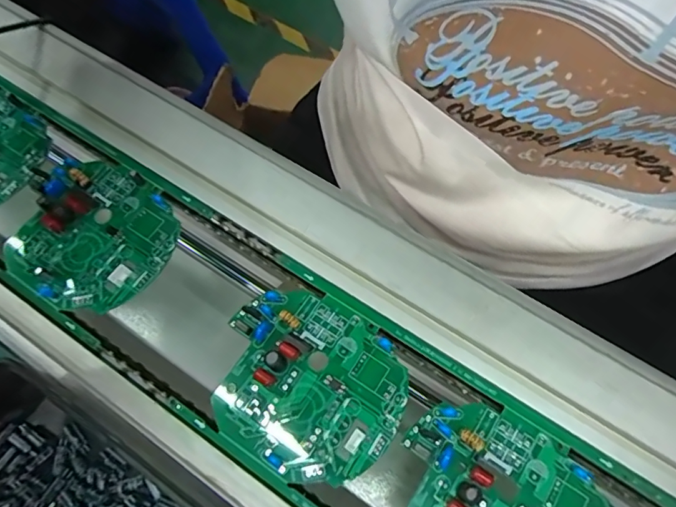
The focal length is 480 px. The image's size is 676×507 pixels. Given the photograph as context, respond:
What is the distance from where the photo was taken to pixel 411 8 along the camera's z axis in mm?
217

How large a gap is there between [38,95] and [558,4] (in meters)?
0.308

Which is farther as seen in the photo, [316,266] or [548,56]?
[316,266]

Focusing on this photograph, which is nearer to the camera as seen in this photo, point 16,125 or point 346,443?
point 346,443

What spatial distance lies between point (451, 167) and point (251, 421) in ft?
0.610

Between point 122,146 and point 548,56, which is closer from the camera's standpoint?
point 548,56

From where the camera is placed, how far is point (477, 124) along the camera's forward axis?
243 mm

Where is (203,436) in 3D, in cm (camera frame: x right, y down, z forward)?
(-6.3, 8.6, 22.8)

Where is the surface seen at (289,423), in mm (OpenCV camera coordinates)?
(-23, 82, 232)

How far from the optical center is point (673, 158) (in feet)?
0.703

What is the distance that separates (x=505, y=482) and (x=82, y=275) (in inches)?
9.50

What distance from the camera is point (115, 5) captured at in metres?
0.992

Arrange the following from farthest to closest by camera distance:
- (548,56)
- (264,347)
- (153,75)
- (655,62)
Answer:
(153,75) > (264,347) > (548,56) > (655,62)

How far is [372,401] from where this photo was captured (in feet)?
0.766

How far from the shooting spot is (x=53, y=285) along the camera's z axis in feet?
0.875

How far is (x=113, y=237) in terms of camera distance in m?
0.277

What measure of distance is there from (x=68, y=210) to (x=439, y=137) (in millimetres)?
216

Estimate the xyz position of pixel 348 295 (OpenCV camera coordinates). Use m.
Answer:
(0.006, 0.023, 0.256)

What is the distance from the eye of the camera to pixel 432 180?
31.0 cm

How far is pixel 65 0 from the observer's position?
0.880m

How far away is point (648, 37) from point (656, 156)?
0.233 ft

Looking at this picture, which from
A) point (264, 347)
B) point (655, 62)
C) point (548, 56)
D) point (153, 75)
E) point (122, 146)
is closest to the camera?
point (655, 62)

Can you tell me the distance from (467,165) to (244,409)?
18.7 centimetres
